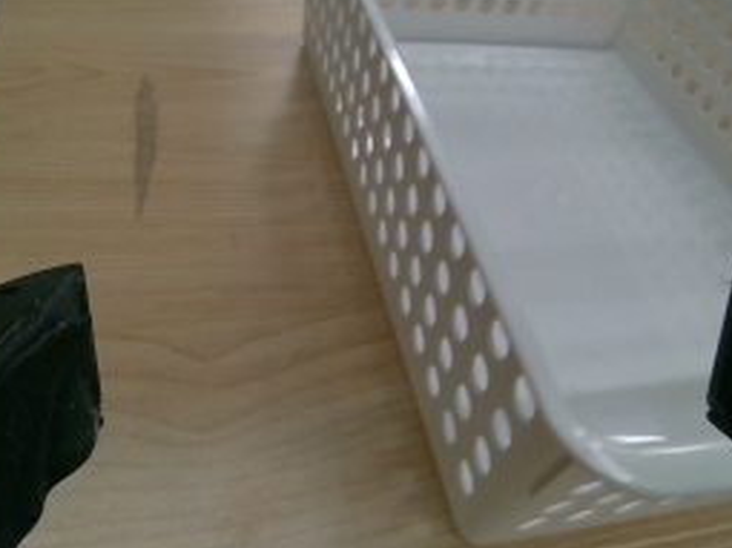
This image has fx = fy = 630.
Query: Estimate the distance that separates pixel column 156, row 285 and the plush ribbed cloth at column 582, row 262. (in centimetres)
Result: Plush ribbed cloth not visible.
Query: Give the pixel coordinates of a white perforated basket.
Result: column 535, row 205
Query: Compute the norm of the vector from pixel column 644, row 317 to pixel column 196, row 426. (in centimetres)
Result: About 17.4 cm.
